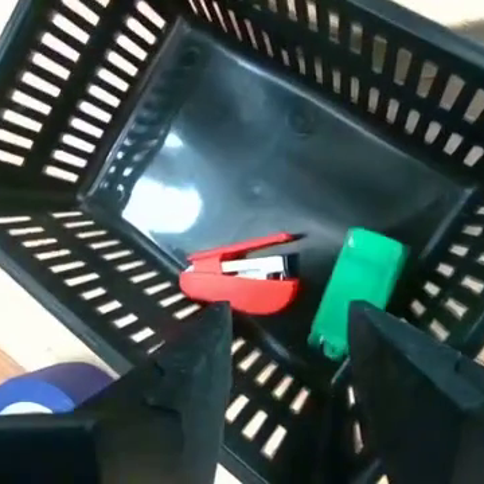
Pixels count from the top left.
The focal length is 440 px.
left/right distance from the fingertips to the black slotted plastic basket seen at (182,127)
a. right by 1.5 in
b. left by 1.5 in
b.
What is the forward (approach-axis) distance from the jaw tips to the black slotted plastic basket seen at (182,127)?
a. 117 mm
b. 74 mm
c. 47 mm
b.
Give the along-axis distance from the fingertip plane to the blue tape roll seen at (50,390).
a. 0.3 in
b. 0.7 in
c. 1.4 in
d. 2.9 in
c.
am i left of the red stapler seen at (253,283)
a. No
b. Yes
a.
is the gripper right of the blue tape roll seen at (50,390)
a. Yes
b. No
a.
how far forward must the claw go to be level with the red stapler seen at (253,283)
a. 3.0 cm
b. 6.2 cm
a.
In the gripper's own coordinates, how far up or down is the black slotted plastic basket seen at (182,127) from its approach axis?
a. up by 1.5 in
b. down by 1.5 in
a.
